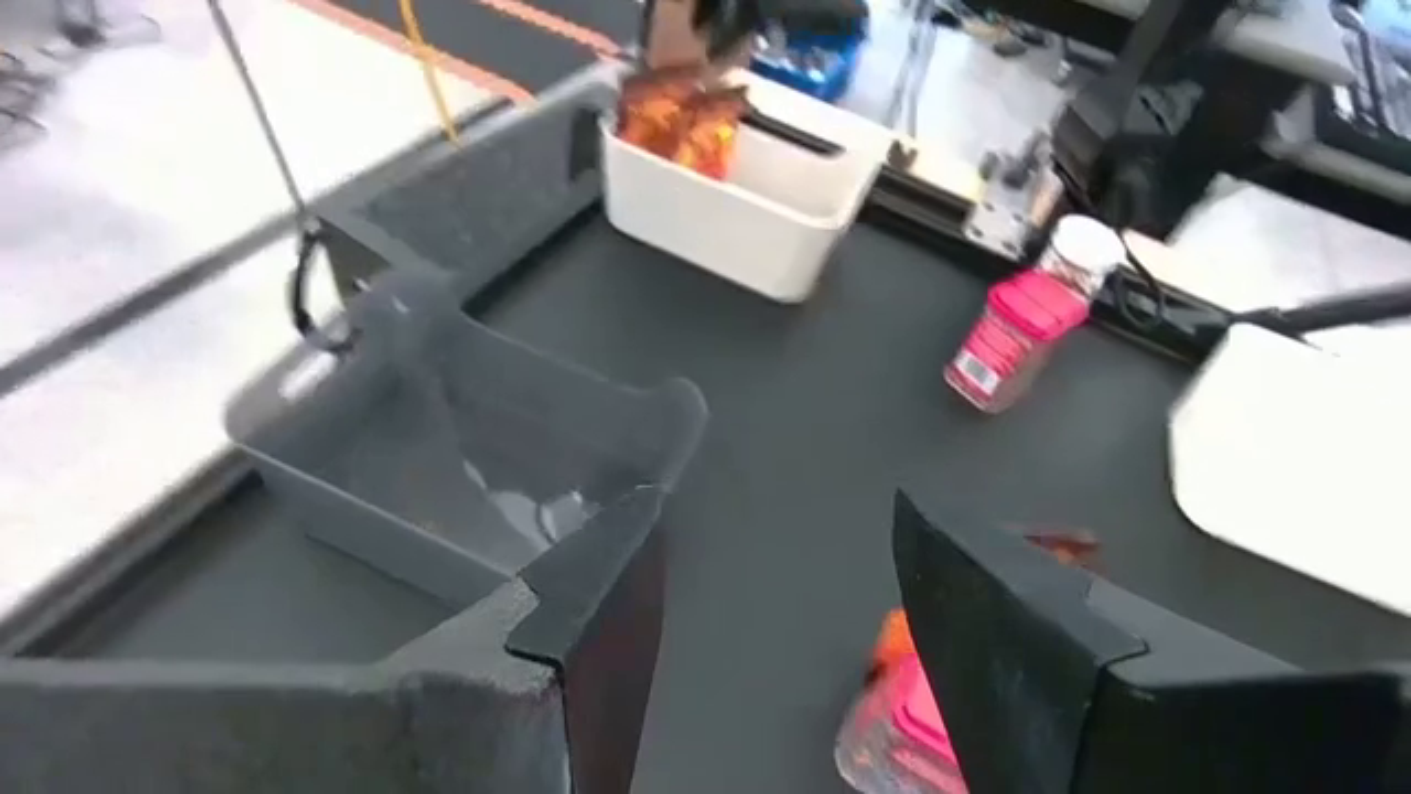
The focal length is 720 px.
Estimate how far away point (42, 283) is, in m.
1.533
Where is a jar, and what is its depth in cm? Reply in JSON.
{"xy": [1037, 307], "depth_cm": 47.7}
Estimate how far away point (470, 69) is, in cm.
247.5
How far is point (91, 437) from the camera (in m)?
1.309
